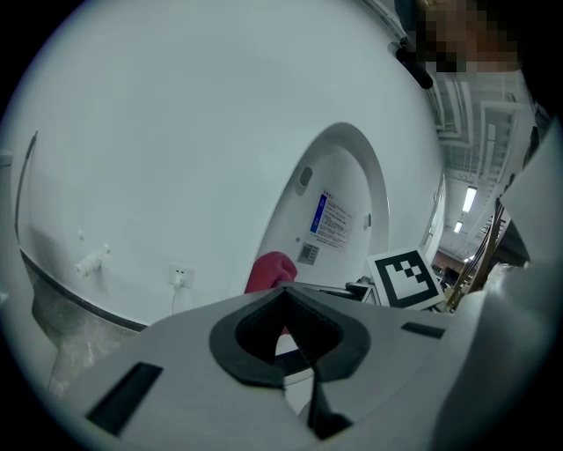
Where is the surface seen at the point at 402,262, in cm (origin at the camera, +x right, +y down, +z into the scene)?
(12.1, 3.8, 10.3)

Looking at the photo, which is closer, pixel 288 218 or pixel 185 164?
pixel 288 218

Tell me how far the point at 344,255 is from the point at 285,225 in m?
0.206

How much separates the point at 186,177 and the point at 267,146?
0.777ft

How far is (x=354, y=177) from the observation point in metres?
0.308

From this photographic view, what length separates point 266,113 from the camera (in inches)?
12.24

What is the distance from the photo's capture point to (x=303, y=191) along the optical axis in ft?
0.749

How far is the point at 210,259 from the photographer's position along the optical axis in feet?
1.246

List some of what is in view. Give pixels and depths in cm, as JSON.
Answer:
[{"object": "cloth", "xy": [272, 271], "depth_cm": 18.2}, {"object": "white wall", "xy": [177, 132], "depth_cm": 24.5}]

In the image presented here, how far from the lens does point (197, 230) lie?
343 millimetres

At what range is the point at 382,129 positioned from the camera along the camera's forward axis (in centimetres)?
49.2

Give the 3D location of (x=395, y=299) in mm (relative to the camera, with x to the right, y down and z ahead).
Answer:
(101, 66, 87)

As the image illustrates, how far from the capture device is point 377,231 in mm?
362

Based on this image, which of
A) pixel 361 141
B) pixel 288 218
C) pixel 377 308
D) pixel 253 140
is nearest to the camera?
pixel 377 308

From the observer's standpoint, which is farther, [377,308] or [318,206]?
[318,206]

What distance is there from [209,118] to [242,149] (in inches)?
4.84

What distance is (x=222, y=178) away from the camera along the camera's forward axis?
329mm

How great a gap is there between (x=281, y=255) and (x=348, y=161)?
0.278 metres
